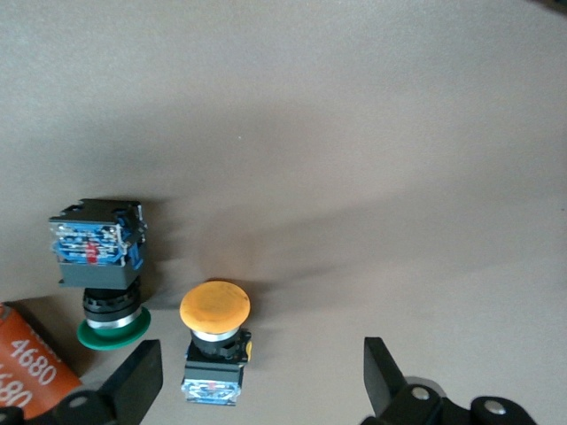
gripper approach offset of the yellow cap at pixel (215, 307) (millimetres): 26
gripper tip distance to the orange cylinder at pixel (36, 380) (millimetres): 153
the yellow cap at pixel (215, 307) L/R of the fingertips: left
up-down alignment to the yellow cap at pixel (215, 307), tool frame (millimetres; use signs: + is up): 10
